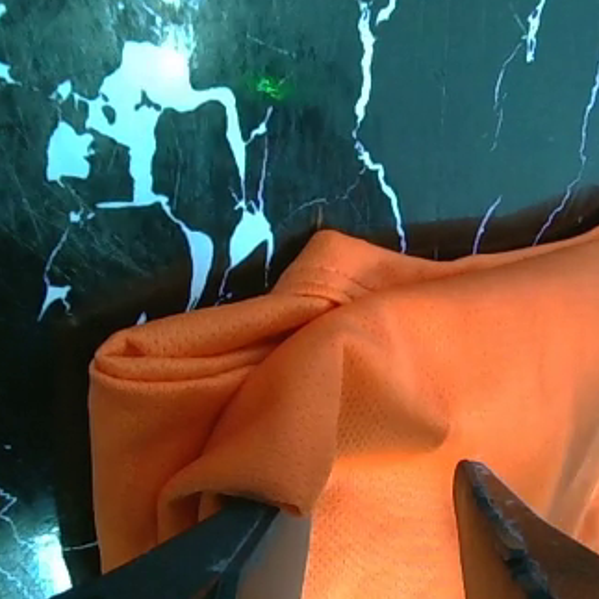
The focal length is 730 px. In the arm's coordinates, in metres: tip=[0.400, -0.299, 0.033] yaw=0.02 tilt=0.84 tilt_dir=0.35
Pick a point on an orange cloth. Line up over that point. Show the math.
Orange cloth: pixel (562, 364)
Where the gripper would land: (377, 473)
Offset right in the image ≈ 0.062 m
Offset up in the image ≈ -0.001 m
Image right, in the arm's axes = (cos(yaw), sin(yaw)) = (cos(0.02), sin(0.02)) = (1.000, 0.020)
Image up, in the arm's axes = (-sin(yaw), cos(yaw)) = (-0.020, 1.000)
Move = offset right * image right + offset up * image up = 0.062 * (1.000, 0.020) + (-0.001) * (-0.020, 1.000) = (0.062, 0.000) m
Goal = tip + move = (0.400, -0.299) + (0.062, 0.000) = (0.462, -0.299) m
Length of the move = sqrt(0.062^2 + 0.000^2) = 0.062 m
Lined up already (within 0.02 m)? 0.062 >= 0.02, so no
